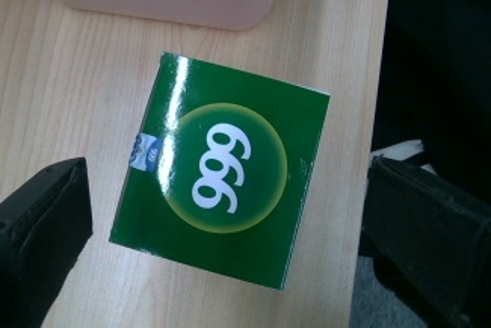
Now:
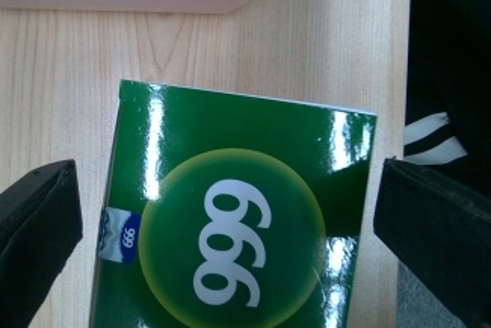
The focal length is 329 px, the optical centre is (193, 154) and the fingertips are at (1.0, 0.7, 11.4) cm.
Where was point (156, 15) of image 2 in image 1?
[187, 27]
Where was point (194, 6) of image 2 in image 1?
[216, 20]
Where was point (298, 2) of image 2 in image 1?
[297, 29]
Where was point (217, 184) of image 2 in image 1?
[217, 125]
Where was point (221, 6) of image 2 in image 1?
[237, 23]
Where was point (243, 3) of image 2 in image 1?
[254, 24]
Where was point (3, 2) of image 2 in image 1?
[75, 2]
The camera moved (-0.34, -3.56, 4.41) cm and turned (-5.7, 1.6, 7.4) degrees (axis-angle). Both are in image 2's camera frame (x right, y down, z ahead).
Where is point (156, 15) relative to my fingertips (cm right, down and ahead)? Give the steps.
In image 1: (187, 27)
Lens distortion: small
Corrected for the turn = (187, 27) rotated by (5.7, -1.6, -7.4) degrees = (158, -10)
Parallax in y = -10 - 15 = -25 px
Pixels from centre = -10 - 154 = -164 px
Depth = (focal length * move down - pixels from centre * move ahead) / parallax = (329 * (-3.56) - (-164) * 4.41) / (-25) = (-1171.24 - (-723.24)) / (-25) = -448 / (-25) = 17.9 cm
Right of the camera = (x - centre x) * depth / focal length = (156 - 193) * 17.9 / 329 = -2.0 cm
Down from the camera = (y - centre y) * depth / focal length = (15 - 154) * 17.9 / 329 = -7.6 cm
From the fingertips = (right, down, depth) - fingertips = (-2.0, -7.6, 17.9) - (1.0, 0.7, 11.4) = (-3.0, -8.3, 6.5) cm
Would the fingertips close on that exact spot? no
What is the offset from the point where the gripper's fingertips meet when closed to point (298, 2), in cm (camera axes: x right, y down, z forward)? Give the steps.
In image 1: (297, 29)
Lens distortion: small
Corrected for the turn = (297, 29) rotated by (5.7, -1.6, -7.4) degrees = (272, -21)
Parallax in x = 272 - 298 = -26 px
Pixels from centre = 272 - 193 = 79 px
Depth = (focal length * move right - pixels from centre * move ahead) / parallax = (329 * (-0.34) - 79 * 4.41) / (-26) = (-111.86 - 348.39) / (-26) = -460.25 / (-26) = 17.7 cm
Right of the camera = (x - centre x) * depth / focal length = (298 - 193) * 17.7 / 329 = 5.6 cm
Down from the camera = (y - centre y) * depth / focal length = (2 - 154) * 17.7 / 329 = -8.2 cm
From the fingertips = (right, down, depth) - fingertips = (5.6, -8.2, 17.7) - (1.0, 0.7, 11.4) = (4.6, -8.9, 6.3) cm
Would the fingertips close on that exact spot? no
